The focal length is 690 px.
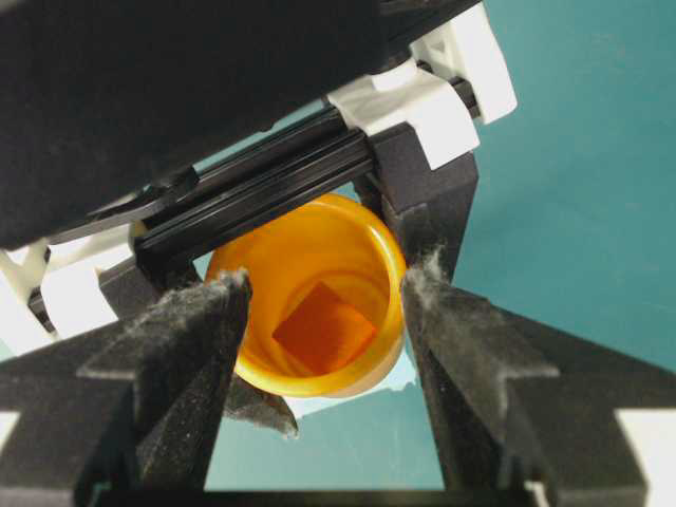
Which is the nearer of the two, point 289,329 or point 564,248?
point 289,329

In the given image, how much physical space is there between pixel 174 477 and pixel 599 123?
268mm

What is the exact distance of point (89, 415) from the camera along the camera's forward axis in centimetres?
7.8

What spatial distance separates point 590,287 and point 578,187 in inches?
1.83

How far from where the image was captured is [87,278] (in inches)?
4.59

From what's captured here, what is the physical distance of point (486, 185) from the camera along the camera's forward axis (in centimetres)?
31.5

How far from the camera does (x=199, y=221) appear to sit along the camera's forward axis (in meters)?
0.127

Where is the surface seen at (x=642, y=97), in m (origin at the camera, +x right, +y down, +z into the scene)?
(0.141, -0.076, 0.313)

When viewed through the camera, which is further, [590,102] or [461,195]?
[590,102]

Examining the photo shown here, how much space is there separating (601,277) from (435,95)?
0.197 meters

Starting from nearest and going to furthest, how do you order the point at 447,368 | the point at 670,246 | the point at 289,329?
the point at 447,368
the point at 289,329
the point at 670,246

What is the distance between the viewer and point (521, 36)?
1.099 feet

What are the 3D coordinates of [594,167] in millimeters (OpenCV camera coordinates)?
(117, -43, 308)

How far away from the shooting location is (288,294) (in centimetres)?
16.3

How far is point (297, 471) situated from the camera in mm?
302

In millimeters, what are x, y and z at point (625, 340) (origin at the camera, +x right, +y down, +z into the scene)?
(121, 32, 285)

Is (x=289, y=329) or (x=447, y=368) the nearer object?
(x=447, y=368)

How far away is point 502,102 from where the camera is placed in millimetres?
130

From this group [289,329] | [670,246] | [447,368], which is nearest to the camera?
[447,368]

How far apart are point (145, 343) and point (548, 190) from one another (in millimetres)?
249

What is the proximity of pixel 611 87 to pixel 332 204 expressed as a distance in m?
0.227

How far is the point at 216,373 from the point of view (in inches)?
5.13
